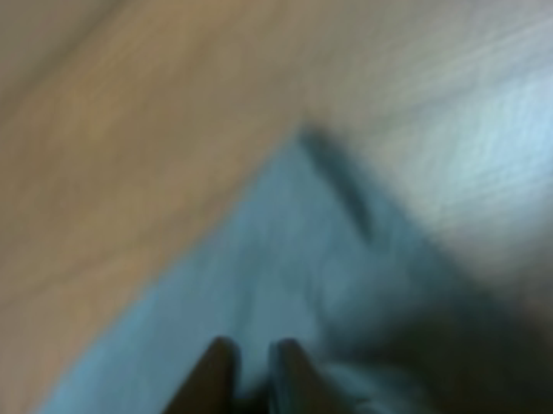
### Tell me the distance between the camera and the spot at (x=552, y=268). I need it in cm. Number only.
22.8

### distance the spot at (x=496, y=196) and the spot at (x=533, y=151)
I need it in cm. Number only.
2.5

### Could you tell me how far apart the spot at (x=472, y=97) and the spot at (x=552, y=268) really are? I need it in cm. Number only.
8.5

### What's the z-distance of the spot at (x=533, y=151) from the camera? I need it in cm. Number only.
22.8

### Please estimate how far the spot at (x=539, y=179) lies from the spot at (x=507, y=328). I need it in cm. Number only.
7.0

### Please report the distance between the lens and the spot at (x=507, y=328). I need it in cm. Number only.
23.8

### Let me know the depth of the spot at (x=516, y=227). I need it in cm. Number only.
23.4

